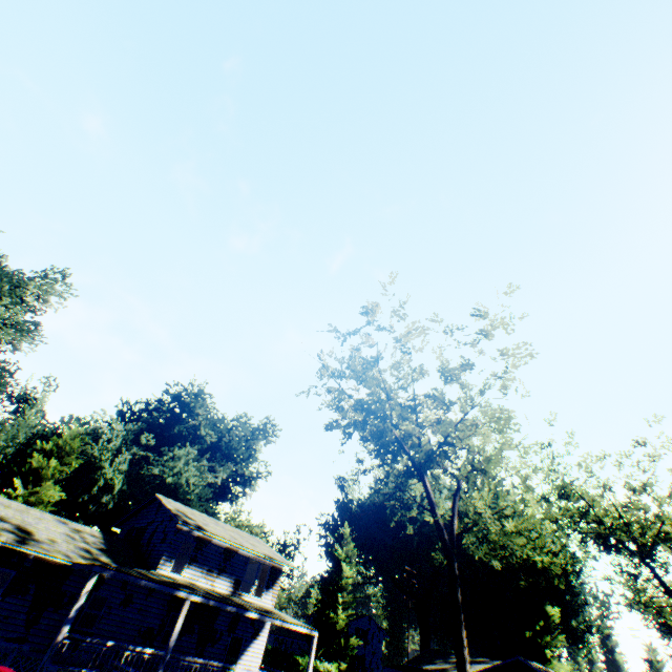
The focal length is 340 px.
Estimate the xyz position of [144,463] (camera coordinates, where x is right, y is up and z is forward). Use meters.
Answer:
(-23.22, -15.46, 40.72)

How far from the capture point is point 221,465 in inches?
1663

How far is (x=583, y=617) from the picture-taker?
5859cm

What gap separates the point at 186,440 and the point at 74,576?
30.9m

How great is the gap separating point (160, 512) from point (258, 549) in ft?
26.8

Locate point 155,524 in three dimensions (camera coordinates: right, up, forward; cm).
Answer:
(-1353, -1416, 2525)

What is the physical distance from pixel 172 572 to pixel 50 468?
58.7ft

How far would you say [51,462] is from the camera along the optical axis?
31297mm

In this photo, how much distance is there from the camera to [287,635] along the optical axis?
199ft

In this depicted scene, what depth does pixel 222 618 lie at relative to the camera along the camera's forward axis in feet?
75.8

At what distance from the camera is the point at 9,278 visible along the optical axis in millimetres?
36562

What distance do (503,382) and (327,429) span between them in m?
15.1

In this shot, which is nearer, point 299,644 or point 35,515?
point 35,515

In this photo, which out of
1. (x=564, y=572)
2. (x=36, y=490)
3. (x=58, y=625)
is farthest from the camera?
(x=564, y=572)

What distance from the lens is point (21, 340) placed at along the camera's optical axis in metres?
41.1

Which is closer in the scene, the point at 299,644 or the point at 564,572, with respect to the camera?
the point at 564,572

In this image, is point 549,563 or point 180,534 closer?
point 180,534

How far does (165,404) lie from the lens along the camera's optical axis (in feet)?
178

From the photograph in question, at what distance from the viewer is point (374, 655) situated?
60125 mm

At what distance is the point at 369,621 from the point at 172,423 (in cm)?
5238

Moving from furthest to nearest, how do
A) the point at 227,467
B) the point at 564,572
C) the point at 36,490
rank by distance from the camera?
the point at 564,572, the point at 227,467, the point at 36,490

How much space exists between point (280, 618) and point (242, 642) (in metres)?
5.65

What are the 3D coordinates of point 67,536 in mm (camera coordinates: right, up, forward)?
(-16256, -12120, 20359)
